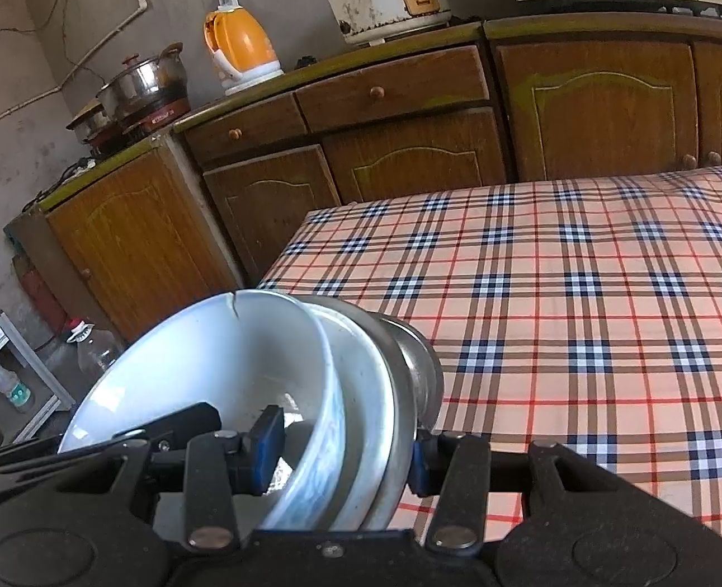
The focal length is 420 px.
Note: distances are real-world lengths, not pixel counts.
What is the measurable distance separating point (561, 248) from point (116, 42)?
1.801m

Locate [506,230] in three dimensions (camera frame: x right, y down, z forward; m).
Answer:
(0.182, -0.079, 0.498)

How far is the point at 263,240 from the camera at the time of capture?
3.469 feet

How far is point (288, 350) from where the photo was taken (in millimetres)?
145

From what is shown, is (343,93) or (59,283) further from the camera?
(59,283)

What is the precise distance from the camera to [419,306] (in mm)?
437

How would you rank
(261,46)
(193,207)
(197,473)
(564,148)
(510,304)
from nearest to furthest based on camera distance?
(197,473), (510,304), (564,148), (261,46), (193,207)

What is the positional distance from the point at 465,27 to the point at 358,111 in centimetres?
25.9

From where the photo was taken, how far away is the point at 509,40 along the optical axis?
1.880 ft

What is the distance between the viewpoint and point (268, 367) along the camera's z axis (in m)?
0.155

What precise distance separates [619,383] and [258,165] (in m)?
0.854

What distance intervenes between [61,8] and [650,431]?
92.54 inches

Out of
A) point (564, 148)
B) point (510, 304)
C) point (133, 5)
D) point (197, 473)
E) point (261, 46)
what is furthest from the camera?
point (133, 5)

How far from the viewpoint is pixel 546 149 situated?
667mm

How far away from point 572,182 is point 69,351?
191.3 centimetres

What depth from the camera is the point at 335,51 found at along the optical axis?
1.121 m

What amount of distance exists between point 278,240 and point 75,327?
24.92 inches

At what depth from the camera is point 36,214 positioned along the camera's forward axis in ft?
2.941

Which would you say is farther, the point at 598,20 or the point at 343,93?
the point at 343,93

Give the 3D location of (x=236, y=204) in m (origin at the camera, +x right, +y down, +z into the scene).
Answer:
(-0.313, -0.229, 1.014)

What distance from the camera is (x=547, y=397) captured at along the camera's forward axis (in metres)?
0.300

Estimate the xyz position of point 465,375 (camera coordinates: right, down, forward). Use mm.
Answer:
(90, 69, 346)

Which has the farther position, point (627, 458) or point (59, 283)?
point (59, 283)
